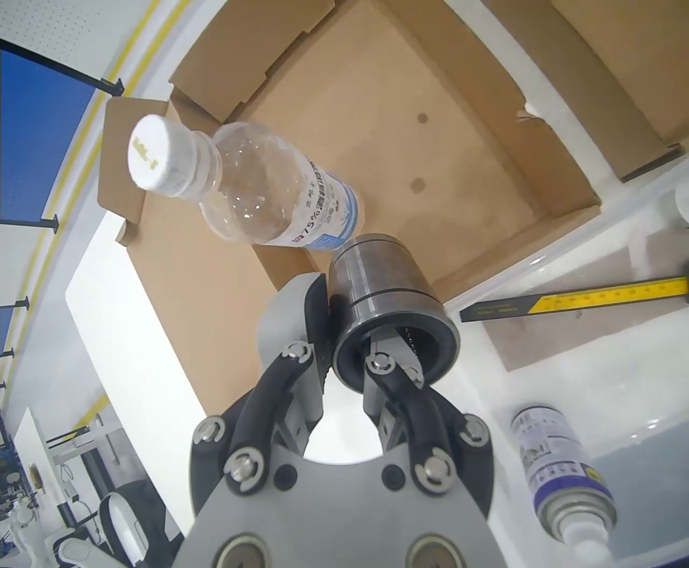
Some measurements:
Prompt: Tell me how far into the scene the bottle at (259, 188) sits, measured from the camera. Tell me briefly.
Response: I'd estimate 13.5 centimetres.

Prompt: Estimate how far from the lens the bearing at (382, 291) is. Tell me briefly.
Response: Roughly 11.3 centimetres.

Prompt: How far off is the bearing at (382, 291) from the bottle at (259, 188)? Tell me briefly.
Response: Looks like 8.5 centimetres.

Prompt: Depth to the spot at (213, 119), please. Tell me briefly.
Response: 28.5 centimetres or so.

